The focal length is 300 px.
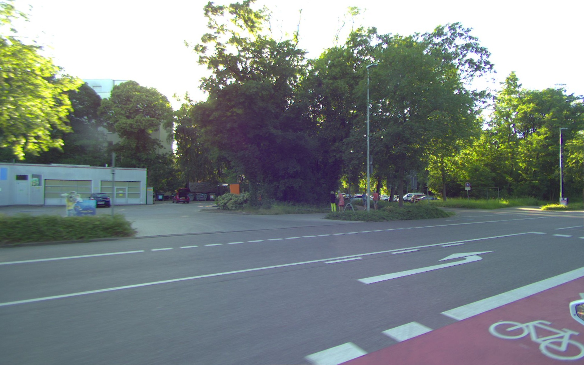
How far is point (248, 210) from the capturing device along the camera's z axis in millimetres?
20343

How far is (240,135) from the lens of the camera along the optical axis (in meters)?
22.8

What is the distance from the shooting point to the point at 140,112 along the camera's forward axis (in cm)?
4771

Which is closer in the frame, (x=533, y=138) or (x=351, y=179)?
(x=351, y=179)

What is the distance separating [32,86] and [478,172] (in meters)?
60.3

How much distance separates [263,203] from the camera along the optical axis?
22.9 meters

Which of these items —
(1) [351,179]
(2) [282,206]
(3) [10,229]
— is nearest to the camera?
(3) [10,229]

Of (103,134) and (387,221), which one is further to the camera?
(103,134)

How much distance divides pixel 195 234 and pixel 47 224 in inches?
177

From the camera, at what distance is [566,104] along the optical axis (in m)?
47.1

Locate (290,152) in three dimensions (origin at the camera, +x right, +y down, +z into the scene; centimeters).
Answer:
(-34, -257, 2493)

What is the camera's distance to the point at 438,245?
7959 mm

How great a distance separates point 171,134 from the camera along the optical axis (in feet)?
158

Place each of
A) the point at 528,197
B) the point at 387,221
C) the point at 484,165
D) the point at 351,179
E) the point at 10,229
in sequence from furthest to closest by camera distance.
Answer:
1. the point at 484,165
2. the point at 528,197
3. the point at 351,179
4. the point at 387,221
5. the point at 10,229

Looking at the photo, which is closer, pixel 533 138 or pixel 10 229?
pixel 10 229

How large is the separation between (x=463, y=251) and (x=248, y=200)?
17.7m

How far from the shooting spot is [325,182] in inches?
1190

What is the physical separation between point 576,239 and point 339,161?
18.6 meters

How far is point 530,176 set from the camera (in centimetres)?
4679

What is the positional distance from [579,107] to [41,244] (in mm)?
62564

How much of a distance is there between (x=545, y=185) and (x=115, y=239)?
61.0 meters

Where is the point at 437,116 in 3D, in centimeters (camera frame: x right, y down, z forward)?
(753, -348, 1579)

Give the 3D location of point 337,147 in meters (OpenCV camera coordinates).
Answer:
(3.22, -2.68, 22.53)
